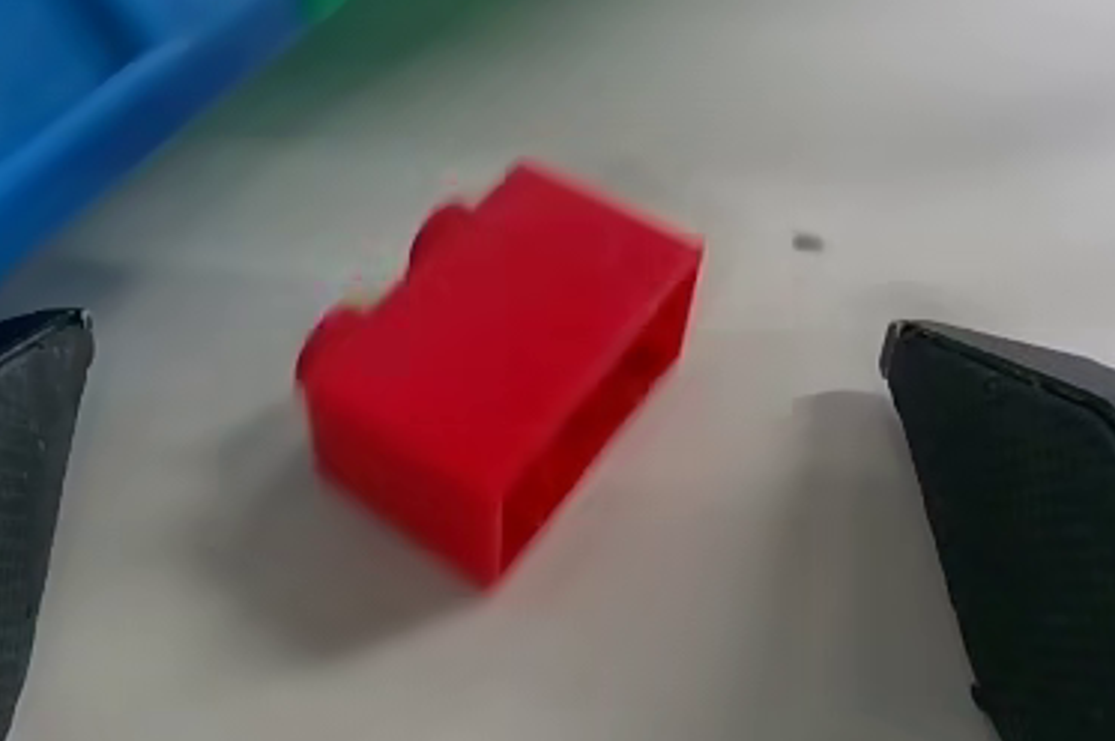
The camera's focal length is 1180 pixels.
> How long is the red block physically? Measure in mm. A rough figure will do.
33 mm.
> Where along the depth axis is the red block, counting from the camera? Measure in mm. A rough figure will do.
90 mm.
